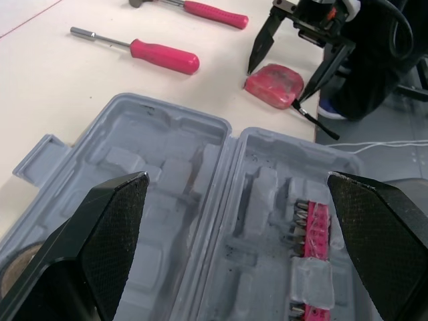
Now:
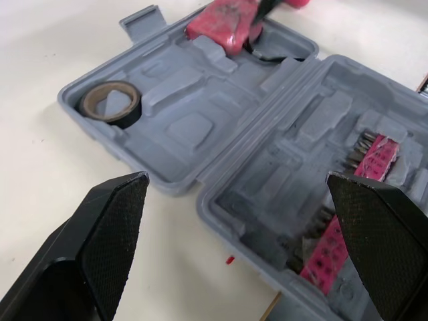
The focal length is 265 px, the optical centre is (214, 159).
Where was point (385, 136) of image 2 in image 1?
[315, 202]
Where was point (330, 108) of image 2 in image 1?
[261, 188]
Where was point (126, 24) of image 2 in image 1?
[22, 172]
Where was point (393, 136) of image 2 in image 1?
[321, 200]
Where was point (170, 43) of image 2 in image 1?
[80, 165]
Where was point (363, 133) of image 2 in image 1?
[296, 203]
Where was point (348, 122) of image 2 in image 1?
[281, 194]
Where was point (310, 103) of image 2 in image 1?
[243, 190]
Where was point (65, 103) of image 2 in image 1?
out of view
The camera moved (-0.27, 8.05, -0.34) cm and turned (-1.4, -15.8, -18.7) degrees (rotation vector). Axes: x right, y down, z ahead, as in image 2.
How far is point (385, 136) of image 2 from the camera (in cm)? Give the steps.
In image 1: (315, 202)
Lens distortion: small
With the camera's turn undone = (315, 202) rotated by (1.4, 15.8, 18.7) degrees = (386, 249)
Parallax in y = 249 − 136 = 113 px
Pixels from centre = 249 − 159 = 90 px
Depth = (focal length × move down − pixels from centre × move ahead) / parallax = (265 × 8.05 − 90 × (-0.34)) / 113 = (2133.25 − (-30.6)) / 113 = 2163.85 / 113 = 19.1 cm
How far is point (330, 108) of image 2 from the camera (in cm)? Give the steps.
In image 1: (261, 188)
Lens distortion: small
With the camera's turn undone = (261, 188) rotated by (1.4, 15.8, 18.7) degrees = (328, 211)
Parallax in y = 211 − 108 = 103 px
Pixels from centre = 211 − 159 = 52 px
Depth = (focal length × move down − pixels from centre × move ahead) / parallax = (265 × 8.05 − 52 × (-0.34)) / 103 = (2133.25 − (-17.68)) / 103 = 2150.93 / 103 = 20.9 cm
